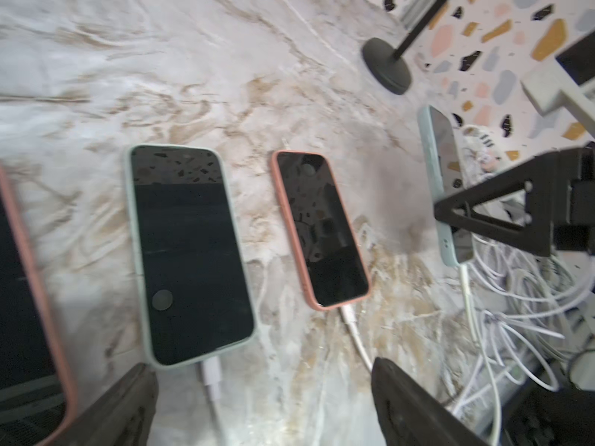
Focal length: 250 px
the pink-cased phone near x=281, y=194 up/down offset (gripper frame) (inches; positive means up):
0.4
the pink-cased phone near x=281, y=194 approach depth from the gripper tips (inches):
6.3
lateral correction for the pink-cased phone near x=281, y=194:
right
